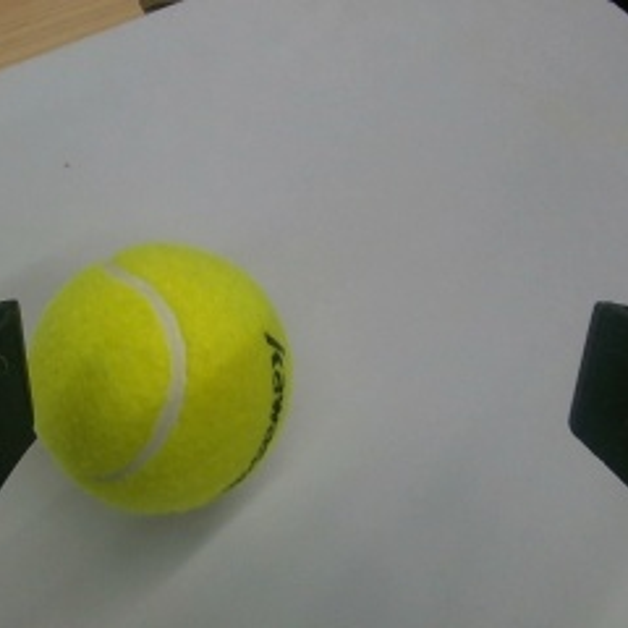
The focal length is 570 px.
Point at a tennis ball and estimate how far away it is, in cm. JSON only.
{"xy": [158, 351], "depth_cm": 11.8}
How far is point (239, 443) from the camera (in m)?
0.125
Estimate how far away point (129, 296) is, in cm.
12.3
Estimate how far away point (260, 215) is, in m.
0.224
